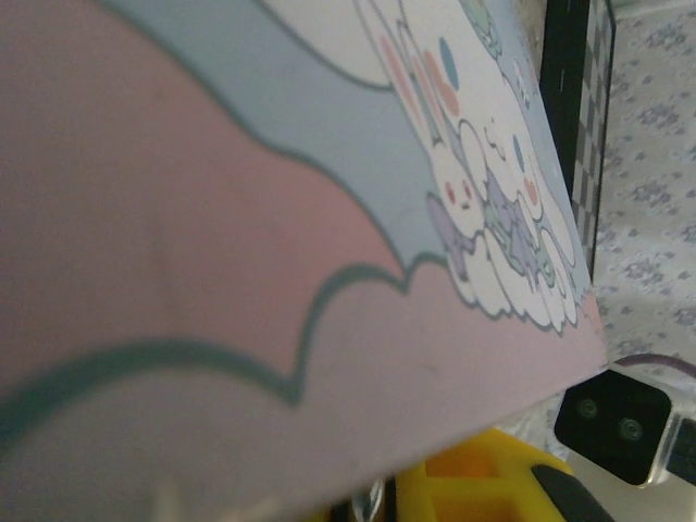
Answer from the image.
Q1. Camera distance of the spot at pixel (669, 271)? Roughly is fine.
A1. 606 millimetres

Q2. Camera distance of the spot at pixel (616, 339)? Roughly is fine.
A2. 637 millimetres

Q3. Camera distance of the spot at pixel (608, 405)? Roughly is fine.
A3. 184 millimetres

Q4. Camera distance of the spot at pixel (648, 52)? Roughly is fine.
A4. 638 millimetres

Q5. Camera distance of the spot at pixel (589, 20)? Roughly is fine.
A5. 421 millimetres

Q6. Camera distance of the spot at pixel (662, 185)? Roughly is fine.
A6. 617 millimetres

